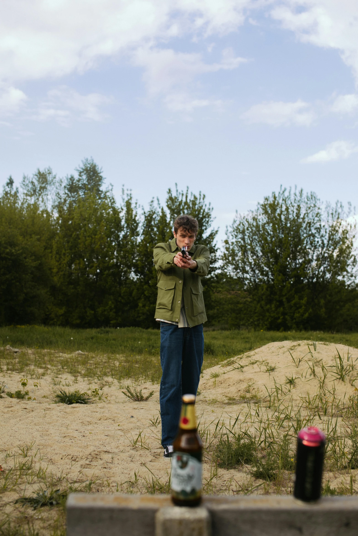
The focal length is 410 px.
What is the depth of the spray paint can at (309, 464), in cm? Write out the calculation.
Edge pixels: (312, 426), (306, 501)
Actual span ≈ 33.7 cm
Apparent span = √((312 − 306)² + (501 − 426)²) = 75 px
Distance from the camera = focal length × actual span ÷ apparent span = 410 × 33.7 ÷ 75 = 184.2 cm
